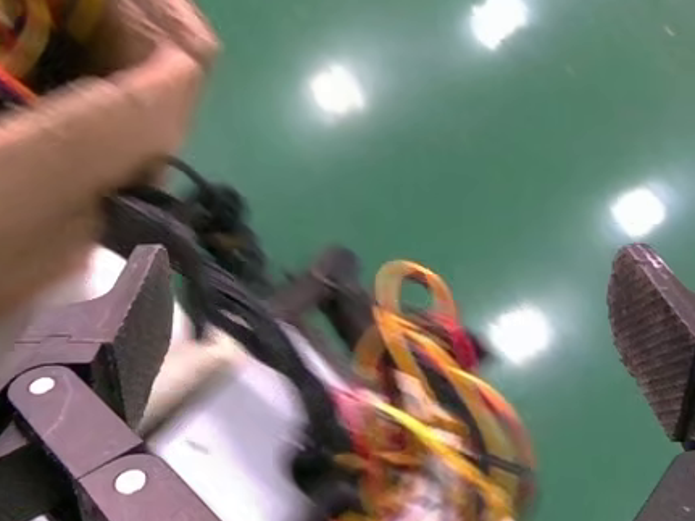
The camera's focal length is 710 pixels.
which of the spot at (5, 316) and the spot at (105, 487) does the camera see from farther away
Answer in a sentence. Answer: The spot at (5, 316), it's more distant.
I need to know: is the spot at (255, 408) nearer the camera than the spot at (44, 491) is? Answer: No.
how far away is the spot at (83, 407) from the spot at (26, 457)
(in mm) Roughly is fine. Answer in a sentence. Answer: I'd say 10 mm.
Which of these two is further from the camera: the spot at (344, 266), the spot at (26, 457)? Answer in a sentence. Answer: The spot at (344, 266) is the farther one.
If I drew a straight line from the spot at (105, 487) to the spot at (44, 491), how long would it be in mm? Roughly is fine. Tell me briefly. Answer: Somewhere around 24 mm.
